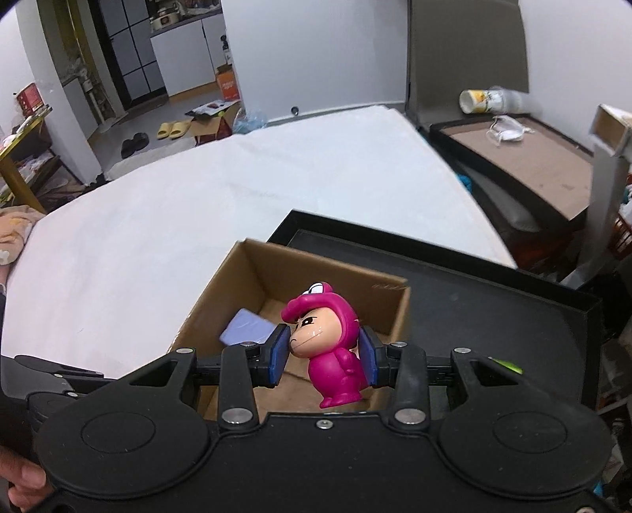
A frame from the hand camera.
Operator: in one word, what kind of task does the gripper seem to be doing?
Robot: sorting
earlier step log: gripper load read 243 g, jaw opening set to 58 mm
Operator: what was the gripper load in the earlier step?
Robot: 243 g
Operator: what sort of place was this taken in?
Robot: a room in a home
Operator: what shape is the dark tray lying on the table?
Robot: rectangular with raised edges
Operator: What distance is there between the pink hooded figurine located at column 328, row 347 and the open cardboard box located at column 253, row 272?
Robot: Estimated: 16.8cm.
